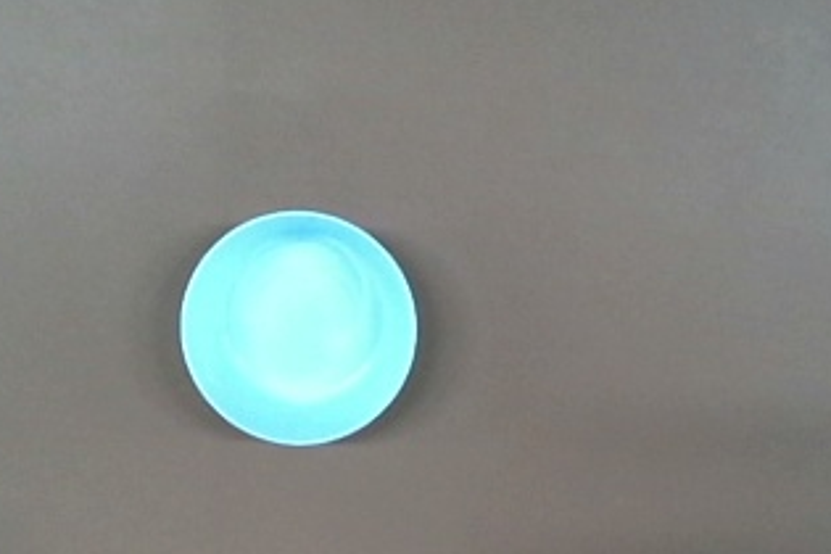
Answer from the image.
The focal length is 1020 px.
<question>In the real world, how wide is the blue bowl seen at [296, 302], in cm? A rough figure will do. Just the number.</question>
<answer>12</answer>
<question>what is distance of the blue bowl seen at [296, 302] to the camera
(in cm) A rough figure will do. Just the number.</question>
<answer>56</answer>
